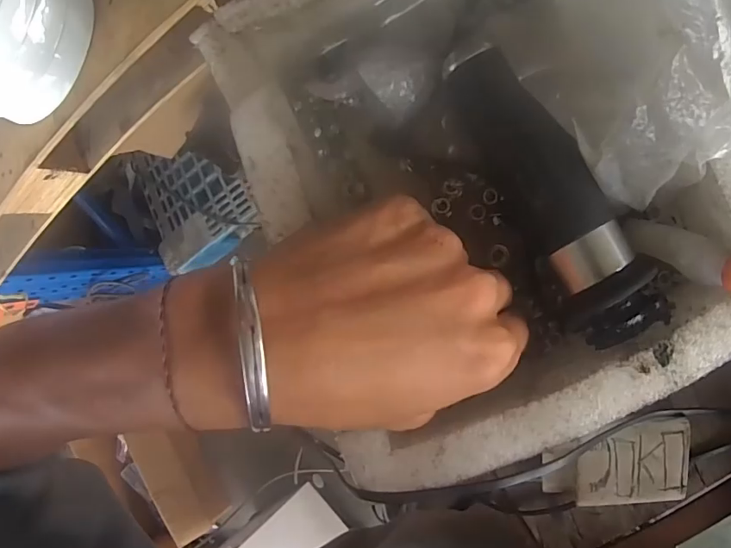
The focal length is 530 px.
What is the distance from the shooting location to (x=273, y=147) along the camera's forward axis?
22.3 cm

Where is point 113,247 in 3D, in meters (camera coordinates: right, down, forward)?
(-0.801, -0.083, 1.543)

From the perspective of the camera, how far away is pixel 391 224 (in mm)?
182

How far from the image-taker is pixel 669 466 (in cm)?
22.8

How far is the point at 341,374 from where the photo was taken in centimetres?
16.2

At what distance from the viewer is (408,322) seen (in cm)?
16.5

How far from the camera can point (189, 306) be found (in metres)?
0.164

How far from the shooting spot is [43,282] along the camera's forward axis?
45.02 inches

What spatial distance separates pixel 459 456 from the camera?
202 mm

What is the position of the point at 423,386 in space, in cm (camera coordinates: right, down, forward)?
(1.8, 3.7, 17.0)

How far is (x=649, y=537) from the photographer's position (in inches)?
10.60
